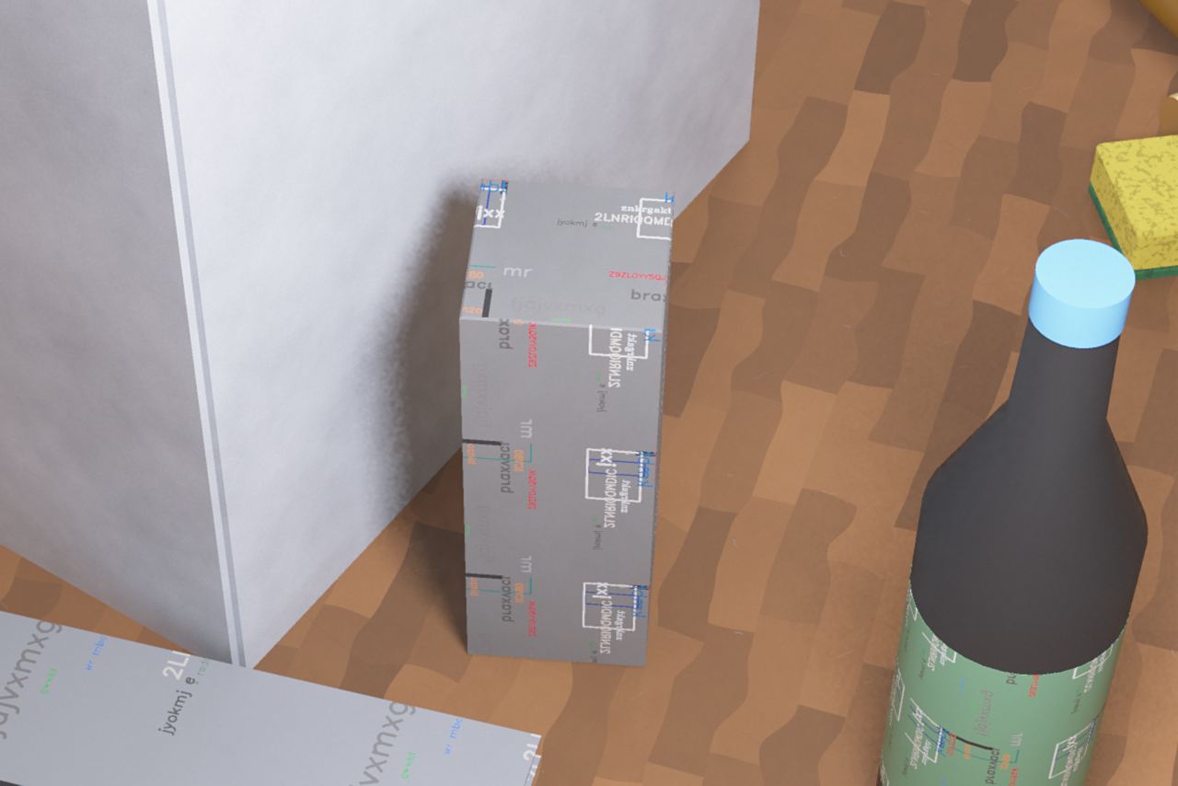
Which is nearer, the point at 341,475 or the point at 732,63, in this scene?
the point at 341,475

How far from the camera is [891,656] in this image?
1.111 m

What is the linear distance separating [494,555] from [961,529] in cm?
22.9

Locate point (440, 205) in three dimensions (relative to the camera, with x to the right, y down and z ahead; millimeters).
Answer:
(-58, -73, 1071)

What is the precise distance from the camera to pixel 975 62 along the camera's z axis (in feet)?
4.491

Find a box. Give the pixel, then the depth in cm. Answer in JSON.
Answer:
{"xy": [563, 418], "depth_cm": 100.1}

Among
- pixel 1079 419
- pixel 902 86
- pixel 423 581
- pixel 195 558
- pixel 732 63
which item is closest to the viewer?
pixel 1079 419

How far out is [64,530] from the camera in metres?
1.103

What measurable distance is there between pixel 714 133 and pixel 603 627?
296 millimetres

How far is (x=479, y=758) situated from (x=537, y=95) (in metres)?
0.267

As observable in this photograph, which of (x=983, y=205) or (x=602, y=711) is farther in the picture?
(x=983, y=205)

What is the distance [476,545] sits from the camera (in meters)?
1.058

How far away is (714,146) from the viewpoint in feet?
4.237

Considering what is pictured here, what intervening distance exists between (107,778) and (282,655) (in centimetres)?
9.4

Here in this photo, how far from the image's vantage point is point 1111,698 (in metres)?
1.099

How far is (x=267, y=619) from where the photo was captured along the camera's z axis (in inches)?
43.10

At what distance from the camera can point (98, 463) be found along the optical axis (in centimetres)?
105.2

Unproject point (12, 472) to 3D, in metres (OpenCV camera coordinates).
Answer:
(-0.231, 0.032, 1.098)
